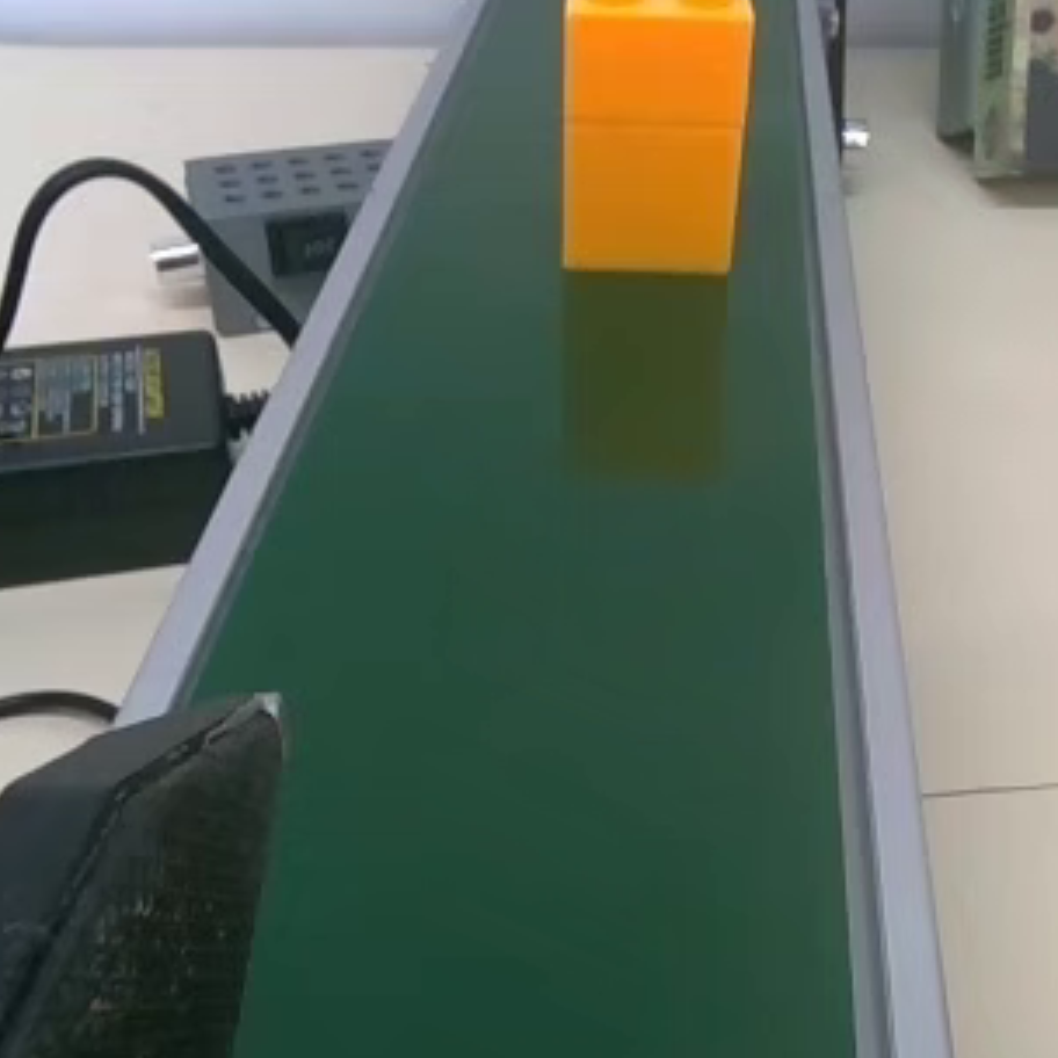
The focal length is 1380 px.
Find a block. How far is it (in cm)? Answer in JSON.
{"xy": [652, 116], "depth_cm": 23.6}
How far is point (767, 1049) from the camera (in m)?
0.133
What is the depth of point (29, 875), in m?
0.069
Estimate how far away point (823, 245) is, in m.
0.270
